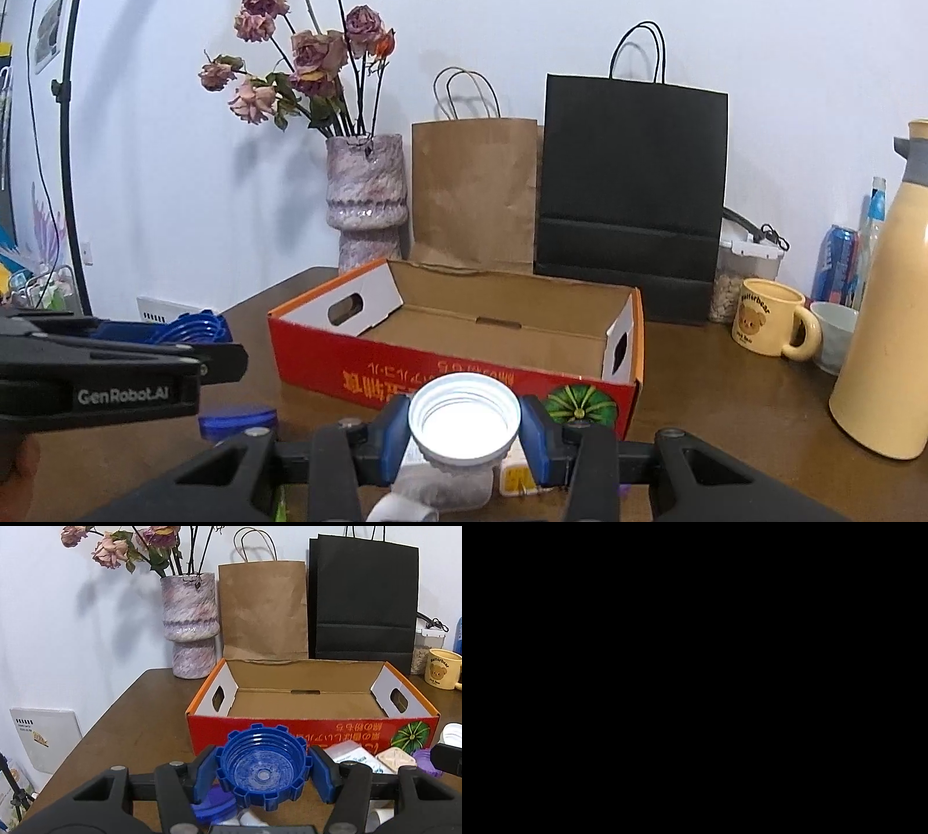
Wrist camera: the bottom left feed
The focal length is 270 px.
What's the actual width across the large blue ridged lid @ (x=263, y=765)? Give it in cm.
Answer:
4.6
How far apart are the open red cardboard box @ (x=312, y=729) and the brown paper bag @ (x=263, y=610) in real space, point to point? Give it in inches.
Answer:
14.7
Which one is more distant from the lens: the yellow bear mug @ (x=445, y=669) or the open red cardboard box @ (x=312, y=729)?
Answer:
yellow bear mug
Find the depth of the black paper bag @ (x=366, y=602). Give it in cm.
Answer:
55.4
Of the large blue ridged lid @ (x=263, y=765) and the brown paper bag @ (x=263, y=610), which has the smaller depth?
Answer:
large blue ridged lid
